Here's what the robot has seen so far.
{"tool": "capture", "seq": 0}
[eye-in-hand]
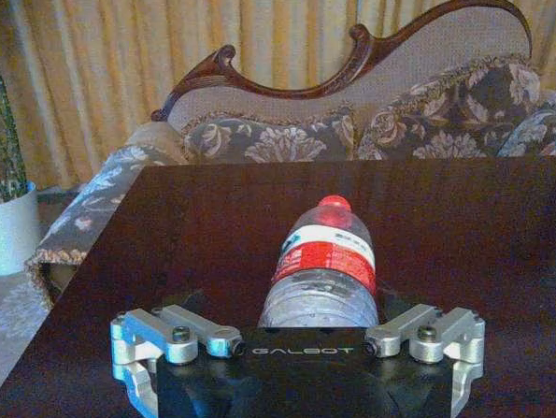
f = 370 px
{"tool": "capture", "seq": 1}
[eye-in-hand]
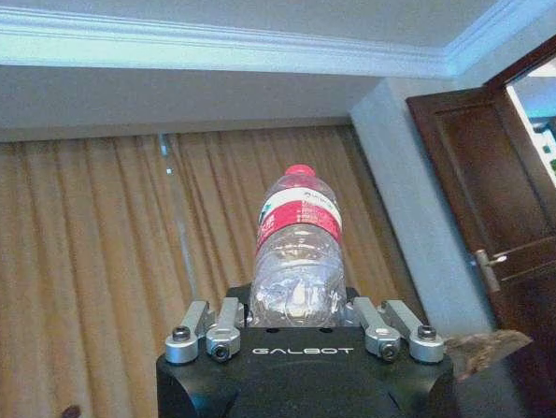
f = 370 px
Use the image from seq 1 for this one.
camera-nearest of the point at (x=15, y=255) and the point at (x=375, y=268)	point at (x=15, y=255)
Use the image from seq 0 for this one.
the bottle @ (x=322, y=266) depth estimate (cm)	21
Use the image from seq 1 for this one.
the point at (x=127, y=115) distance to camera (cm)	211
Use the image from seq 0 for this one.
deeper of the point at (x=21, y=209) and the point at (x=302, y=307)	point at (x=21, y=209)
